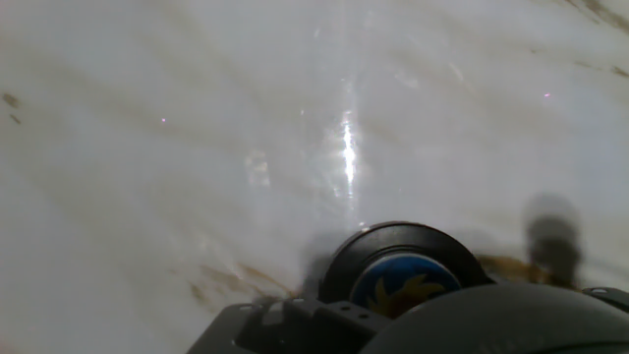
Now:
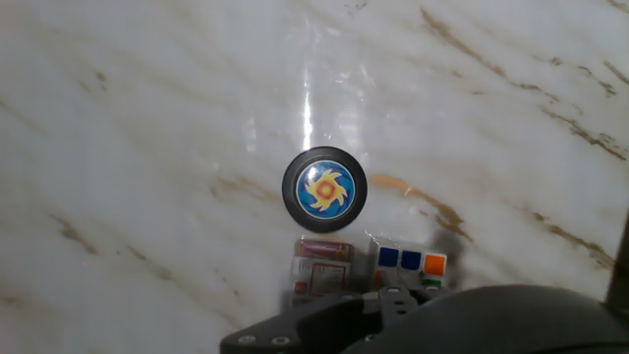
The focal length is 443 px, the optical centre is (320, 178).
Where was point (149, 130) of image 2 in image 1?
[88, 188]
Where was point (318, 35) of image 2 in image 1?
[371, 17]
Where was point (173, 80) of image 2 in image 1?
[128, 102]
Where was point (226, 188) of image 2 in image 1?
[219, 284]
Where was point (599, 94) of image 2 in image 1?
out of view
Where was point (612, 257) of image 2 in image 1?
out of view
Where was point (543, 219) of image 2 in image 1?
out of view
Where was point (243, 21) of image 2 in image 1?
out of view
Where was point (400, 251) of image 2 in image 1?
out of view
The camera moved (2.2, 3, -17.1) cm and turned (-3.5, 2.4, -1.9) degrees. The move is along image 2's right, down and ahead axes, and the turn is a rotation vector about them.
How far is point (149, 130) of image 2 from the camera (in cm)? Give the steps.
In image 1: (88, 188)
Lens distortion: small
Corrected for the turn = (88, 188) rotated by (3.5, -2.4, 1.9) degrees = (64, 153)
Parallax in x = 64 − 149 = -85 px
Pixels from centre = 64 − 320 = -256 px
Depth = (focal length × move right − pixels from centre × move ahead) / parallax = (443 × 2.2 − (-256) × (-17.1)) / (-85) = (974.6 − 4377.6) / (-85) = -3403 / (-85) = 40.0 cm
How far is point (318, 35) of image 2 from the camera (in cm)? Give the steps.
In image 1: (371, 17)
Lens distortion: small
Corrected for the turn = (371, 17) rotated by (3.5, -2.4, 1.9) degrees = (359, -12)
Parallax in y = -12 − 35 = -47 px
Pixels from centre = -12 − 178 = -190 px
Depth = (focal length × move down − pixels from centre × move ahead) / parallax = (443 × 3 − (-190) × (-17.1)) / (-47) = (1329 − 3249) / (-47) = -1920 / (-47) = 40.9 cm
